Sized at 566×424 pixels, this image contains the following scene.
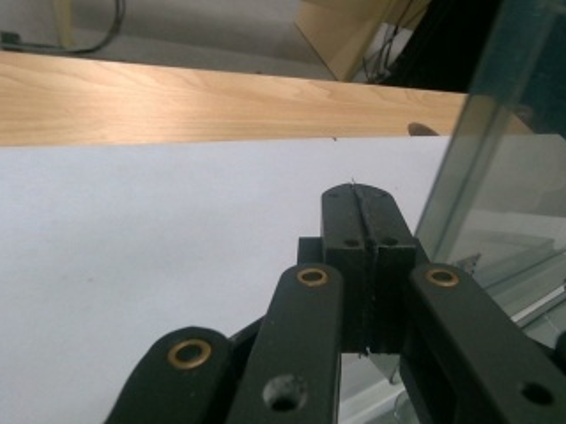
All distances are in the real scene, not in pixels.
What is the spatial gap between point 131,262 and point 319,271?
0.111 metres

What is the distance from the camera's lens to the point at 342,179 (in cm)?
25.0

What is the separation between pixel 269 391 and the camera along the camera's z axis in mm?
51

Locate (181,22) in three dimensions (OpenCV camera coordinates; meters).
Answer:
(-0.434, -0.819, 1.685)

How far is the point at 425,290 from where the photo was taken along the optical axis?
0.067 m

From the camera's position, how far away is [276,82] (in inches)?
13.29

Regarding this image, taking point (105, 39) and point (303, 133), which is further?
point (105, 39)

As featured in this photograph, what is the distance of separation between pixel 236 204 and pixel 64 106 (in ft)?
0.395

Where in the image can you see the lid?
(547, 149)

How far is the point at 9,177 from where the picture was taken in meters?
0.168

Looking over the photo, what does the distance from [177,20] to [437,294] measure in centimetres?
188.0

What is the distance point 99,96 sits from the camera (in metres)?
0.248

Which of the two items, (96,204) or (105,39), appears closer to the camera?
(96,204)

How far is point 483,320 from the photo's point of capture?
5.9cm

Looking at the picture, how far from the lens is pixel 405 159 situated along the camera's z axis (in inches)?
11.62

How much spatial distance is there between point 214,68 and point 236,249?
4.972 feet

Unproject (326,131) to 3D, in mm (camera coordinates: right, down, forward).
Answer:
(37, -67, 319)

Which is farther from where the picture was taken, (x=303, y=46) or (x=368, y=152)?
(x=303, y=46)
